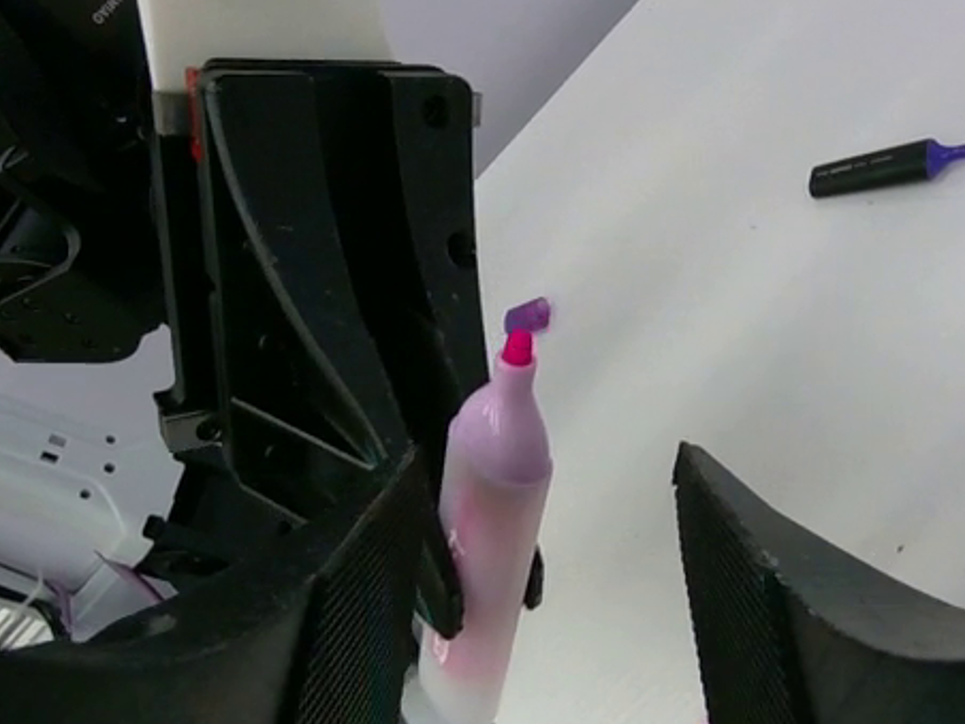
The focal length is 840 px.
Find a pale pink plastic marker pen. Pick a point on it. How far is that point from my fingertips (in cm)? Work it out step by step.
Where the fingertips would meet: at (548, 469), depth: about 14.9 cm
Pale pink plastic marker pen: at (500, 466), depth: about 14.7 cm
Ahead = object depth - fingertip depth = 14.7 - 14.9 = -0.2 cm
Right of the fingertips: about -0.8 cm
Down from the fingertips: about -0.1 cm
Distance = sqrt(ahead^2 + right^2 + down^2) = sqrt((-0.2)^2 + (-0.8)^2 + (-0.1)^2) = 0.8 cm
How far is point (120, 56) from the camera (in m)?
0.226
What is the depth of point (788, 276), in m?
0.508
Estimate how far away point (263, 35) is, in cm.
18.7
